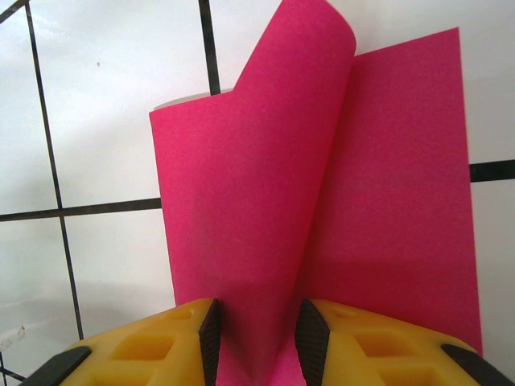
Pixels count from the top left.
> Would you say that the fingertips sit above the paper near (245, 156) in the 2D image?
No.
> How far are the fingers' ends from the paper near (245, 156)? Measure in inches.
1.8 inches.
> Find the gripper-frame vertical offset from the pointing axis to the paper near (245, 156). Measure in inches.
Up by 1.7 inches.
